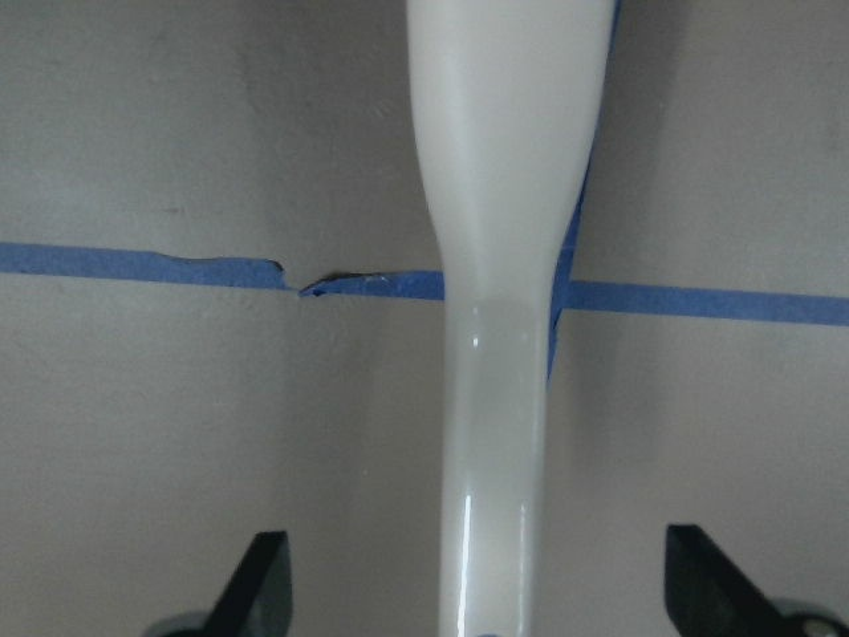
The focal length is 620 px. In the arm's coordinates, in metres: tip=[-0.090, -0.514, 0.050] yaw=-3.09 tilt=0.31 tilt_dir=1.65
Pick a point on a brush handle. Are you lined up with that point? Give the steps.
Brush handle: at (506, 72)
Spot straight below the gripper: (473, 542)
Gap right in the image ≈ 0.007 m
Gap up in the image ≈ 0.113 m
Image right, in the arm's axes = (cos(yaw), sin(yaw)) = (cos(-3.09), sin(-3.09)) = (-0.999, -0.052)
Image up, in the arm's axes = (-sin(yaw), cos(yaw)) = (0.052, -0.999)
Move = gap right · image right + gap up · image up = 0.007 · (-0.999, -0.052) + 0.113 · (0.052, -0.999) = (-0.001, -0.113) m
Goal = tip + move = (-0.090, -0.514) + (-0.001, -0.113) = (-0.091, -0.627) m
Length of the move = √((-0.001)² + (-0.113)²) = 0.113 m
Lined up (within 0.02 m)? 0.113 ≥ 0.02, so no
